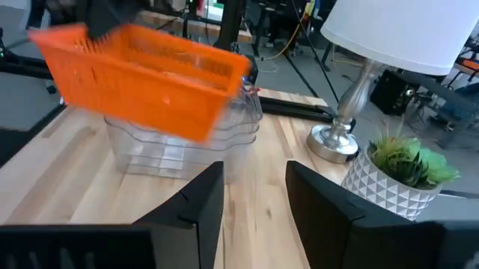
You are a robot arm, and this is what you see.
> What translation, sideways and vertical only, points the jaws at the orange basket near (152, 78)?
left 69 mm, up 33 mm
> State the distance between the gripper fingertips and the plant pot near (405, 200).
380 mm
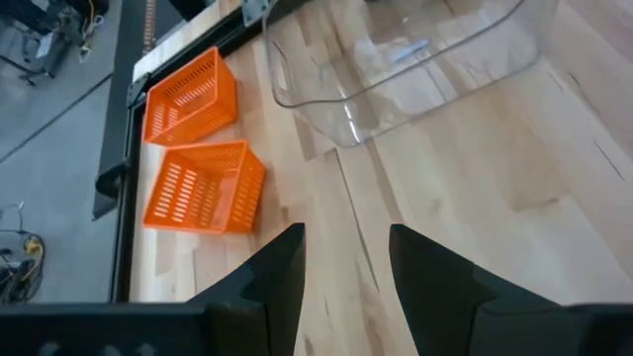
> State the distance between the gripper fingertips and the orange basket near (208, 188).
385 mm
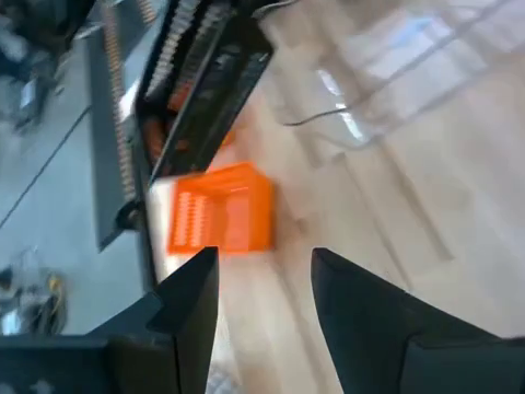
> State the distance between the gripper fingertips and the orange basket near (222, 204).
413 mm
